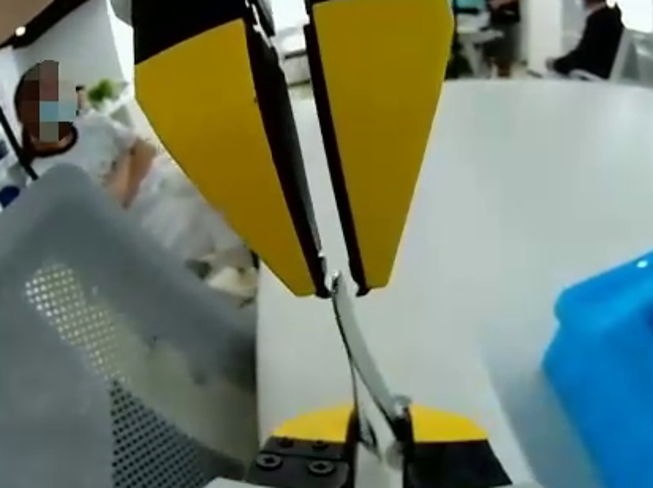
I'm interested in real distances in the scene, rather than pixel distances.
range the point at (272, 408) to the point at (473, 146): 346 mm
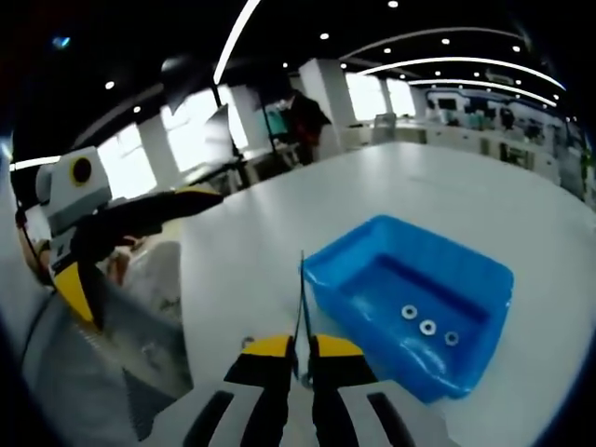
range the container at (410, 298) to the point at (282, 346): 146 mm
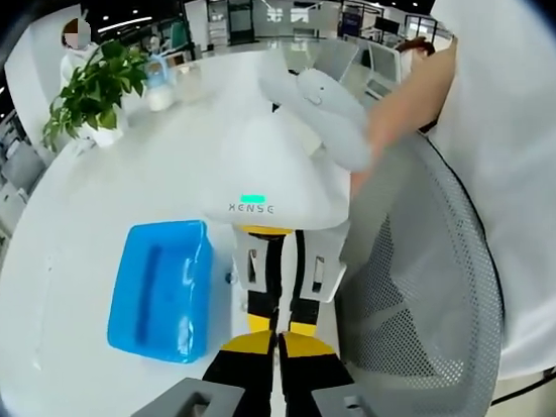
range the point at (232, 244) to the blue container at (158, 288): 125 mm
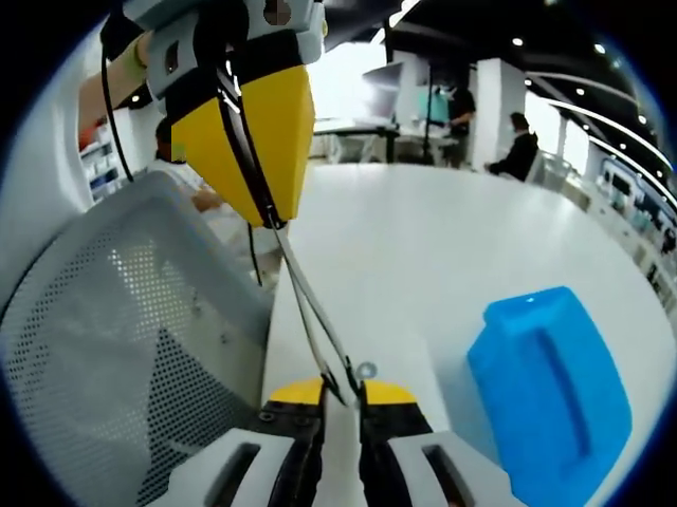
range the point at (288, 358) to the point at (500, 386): 154 mm
